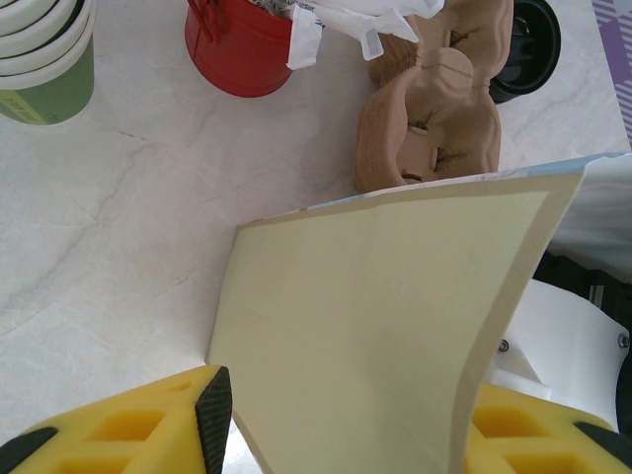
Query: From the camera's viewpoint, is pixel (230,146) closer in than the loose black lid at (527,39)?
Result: yes
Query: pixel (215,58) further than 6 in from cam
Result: yes
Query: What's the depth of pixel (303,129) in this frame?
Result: 0.337 m
